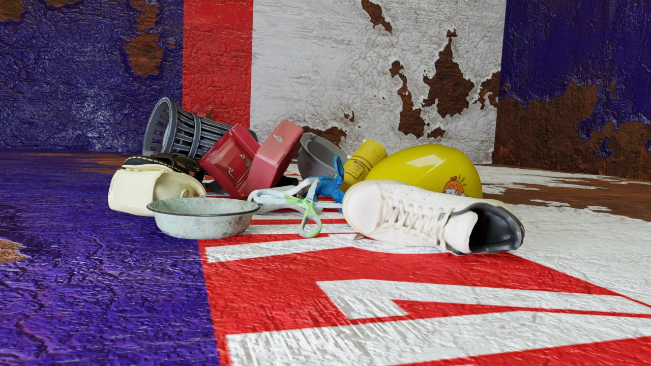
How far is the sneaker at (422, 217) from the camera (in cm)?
60.6
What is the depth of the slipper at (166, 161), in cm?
93.1
